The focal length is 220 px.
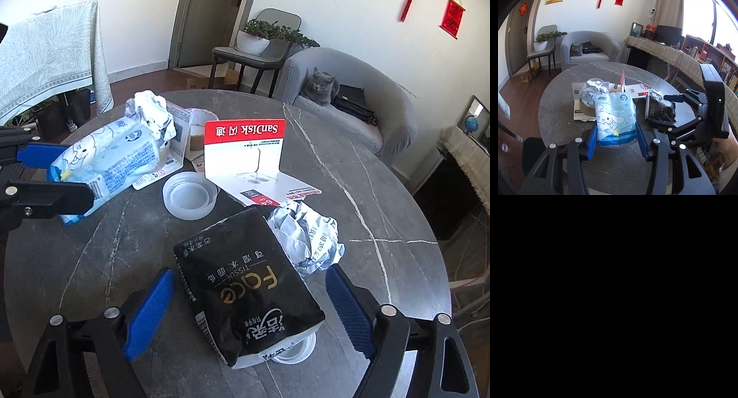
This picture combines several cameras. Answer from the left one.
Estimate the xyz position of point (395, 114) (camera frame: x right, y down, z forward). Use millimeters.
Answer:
(760, -442, 850)

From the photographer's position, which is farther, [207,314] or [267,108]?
[267,108]

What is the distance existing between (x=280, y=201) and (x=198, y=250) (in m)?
0.062

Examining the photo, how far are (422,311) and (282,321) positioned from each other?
17.1 centimetres

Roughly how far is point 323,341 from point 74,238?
0.592 ft

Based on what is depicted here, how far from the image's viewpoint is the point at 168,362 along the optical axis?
85 mm

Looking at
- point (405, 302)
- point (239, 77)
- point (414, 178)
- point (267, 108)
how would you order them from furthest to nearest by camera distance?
point (239, 77), point (414, 178), point (267, 108), point (405, 302)

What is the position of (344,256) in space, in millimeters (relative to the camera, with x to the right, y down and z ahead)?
(82, 47, 162)

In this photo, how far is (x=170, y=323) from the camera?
0.330ft

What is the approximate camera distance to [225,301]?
0.095 m

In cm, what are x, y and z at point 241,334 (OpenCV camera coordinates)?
(-0.2, 6.1, 8.4)

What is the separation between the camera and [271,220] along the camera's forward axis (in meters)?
0.132

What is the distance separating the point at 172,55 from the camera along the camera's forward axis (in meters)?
1.930

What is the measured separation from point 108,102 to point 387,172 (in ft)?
2.558

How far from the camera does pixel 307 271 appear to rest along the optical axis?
0.392ft

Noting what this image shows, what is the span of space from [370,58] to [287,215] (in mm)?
1578

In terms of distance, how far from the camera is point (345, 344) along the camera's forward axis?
0.109m

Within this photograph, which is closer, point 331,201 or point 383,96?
point 331,201

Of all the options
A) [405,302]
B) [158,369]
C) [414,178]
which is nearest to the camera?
[158,369]

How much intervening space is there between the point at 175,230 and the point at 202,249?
0.045 meters

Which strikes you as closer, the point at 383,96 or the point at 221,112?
the point at 221,112

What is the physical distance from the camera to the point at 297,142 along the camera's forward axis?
0.271 meters

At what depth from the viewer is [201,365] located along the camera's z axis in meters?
0.088
